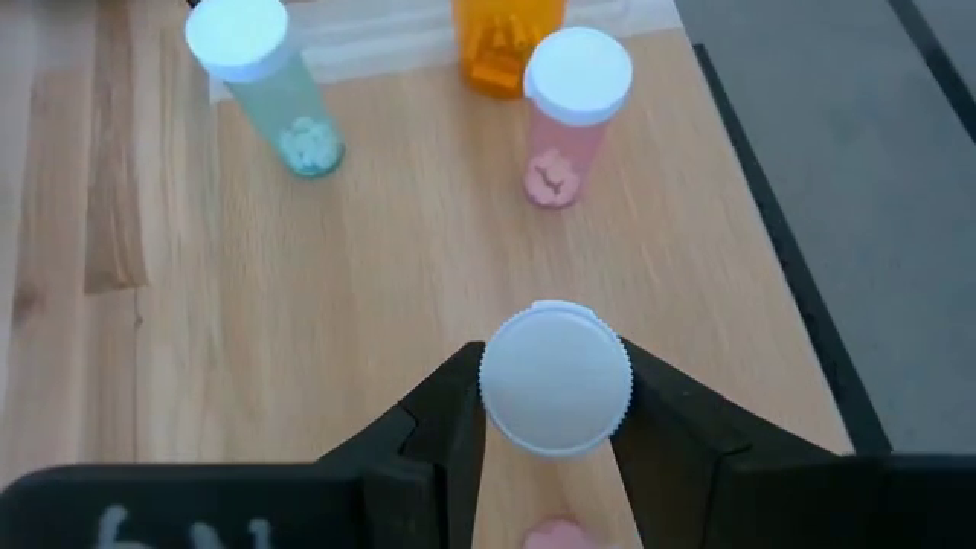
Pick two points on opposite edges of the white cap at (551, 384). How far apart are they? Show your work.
Actual size ≈ 2.5 cm
Edges: (503, 433), (608, 328)
Apparent size = √((608 − 503)² + (433 − 328)²) = 148 px
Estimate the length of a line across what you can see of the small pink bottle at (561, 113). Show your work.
Actual size ≈ 2.3 cm
Edges: (528, 98), (603, 134)
Apparent size = √((603 − 528)² + (134 − 98)²) = 83 px
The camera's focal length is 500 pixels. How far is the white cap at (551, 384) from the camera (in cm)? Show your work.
Depth = focal length × actual size ÷ apparent size = 500 × 2.5 ÷ 148 = 8.4 cm
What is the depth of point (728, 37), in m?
1.415
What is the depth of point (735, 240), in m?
0.171
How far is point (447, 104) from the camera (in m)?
0.191
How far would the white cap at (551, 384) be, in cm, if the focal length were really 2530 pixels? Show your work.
Depth = focal length × actual size ÷ apparent size = 2530 × 2.5 ÷ 148 = 42.7 cm
